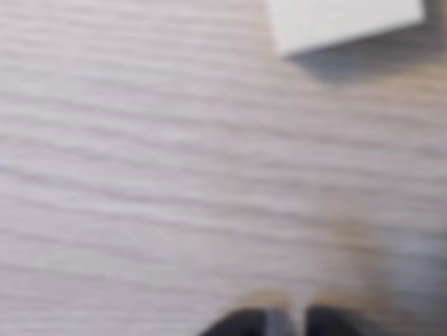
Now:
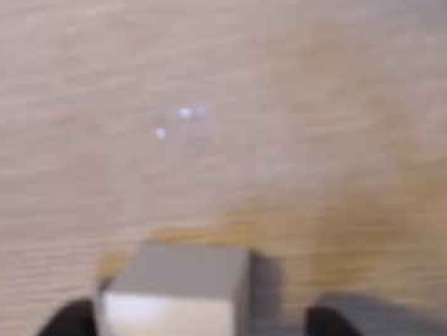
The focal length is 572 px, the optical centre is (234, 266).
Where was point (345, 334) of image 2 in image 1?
on the gripper
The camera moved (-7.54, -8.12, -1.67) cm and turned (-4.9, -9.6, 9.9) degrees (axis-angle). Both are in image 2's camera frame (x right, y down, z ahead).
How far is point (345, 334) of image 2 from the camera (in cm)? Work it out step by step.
Same point in image 1: it moves with the camera, so can't triangulate
Depth ≈ 11.5 cm
